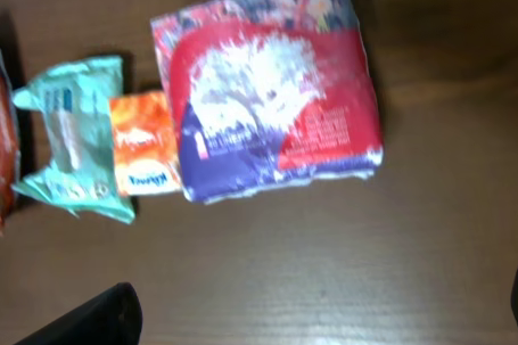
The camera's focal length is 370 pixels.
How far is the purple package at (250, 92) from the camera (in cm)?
23.1
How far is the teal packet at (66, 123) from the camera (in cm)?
27.6
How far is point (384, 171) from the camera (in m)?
0.27
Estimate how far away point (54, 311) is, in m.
0.31
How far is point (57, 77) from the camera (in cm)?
27.2
